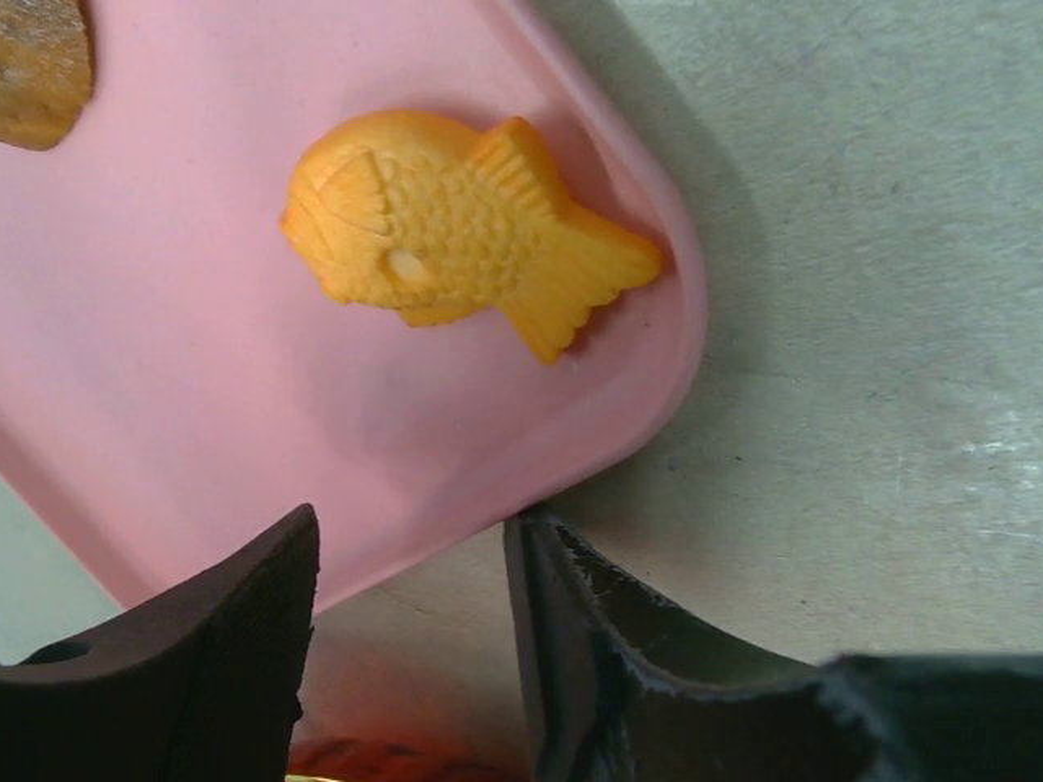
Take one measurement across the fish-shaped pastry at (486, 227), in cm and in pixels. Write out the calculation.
Actual size ≈ 6.0 cm
Edge pixels: (293, 172), (655, 276)
Apparent size = √((655 - 293)² + (276 - 172)²) = 377 px
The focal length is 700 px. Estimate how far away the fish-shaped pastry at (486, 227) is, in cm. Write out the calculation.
Distance from the camera = focal length · actual size / apparent size = 700 · 6.0 / 377 = 11.1 cm
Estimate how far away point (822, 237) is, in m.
0.099
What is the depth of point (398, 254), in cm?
11.0
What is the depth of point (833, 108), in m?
0.092
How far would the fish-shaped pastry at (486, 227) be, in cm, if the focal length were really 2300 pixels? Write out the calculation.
Distance from the camera = focal length · actual size / apparent size = 2300 · 6.0 / 377 = 36.6 cm
